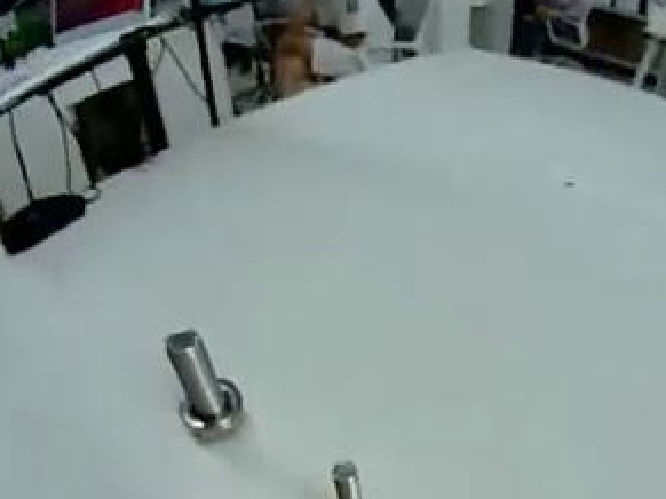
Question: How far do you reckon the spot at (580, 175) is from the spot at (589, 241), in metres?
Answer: Approx. 0.144 meters.

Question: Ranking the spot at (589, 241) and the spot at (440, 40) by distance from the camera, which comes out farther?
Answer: The spot at (440, 40).

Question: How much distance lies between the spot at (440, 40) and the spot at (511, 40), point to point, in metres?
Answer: Approx. 0.769 meters.

